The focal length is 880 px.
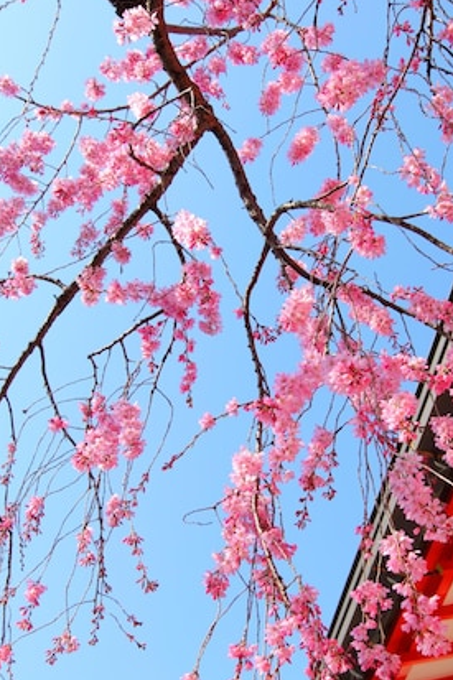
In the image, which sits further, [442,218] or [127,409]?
[127,409]

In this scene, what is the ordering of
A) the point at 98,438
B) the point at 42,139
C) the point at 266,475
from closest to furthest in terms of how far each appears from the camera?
the point at 266,475 < the point at 98,438 < the point at 42,139

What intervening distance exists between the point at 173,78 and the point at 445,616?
282 cm

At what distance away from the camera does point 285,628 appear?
9.68 ft

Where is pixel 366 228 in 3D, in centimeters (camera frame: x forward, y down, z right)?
(291, -37, 46)

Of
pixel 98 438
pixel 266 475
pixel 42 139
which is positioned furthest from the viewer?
pixel 42 139

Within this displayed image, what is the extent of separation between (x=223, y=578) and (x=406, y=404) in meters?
0.89

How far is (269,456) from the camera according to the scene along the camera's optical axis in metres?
2.83

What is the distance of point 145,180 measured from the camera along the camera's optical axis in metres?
3.81

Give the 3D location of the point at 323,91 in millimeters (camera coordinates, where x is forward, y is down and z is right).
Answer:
(3417, -955, 374)

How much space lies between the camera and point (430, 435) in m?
3.63

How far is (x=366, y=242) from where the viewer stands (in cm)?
294

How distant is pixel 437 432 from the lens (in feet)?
11.4

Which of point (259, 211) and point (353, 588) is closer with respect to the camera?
point (259, 211)

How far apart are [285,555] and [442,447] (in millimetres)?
940

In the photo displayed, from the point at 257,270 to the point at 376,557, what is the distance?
4.62 feet

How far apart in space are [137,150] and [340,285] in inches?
54.9

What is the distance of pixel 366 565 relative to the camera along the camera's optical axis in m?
3.92

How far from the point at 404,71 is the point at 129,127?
1333mm

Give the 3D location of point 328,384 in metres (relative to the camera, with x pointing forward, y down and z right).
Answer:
(2.64, 0.13, 0.31)

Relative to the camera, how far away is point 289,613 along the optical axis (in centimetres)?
291

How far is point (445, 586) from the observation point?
160 inches
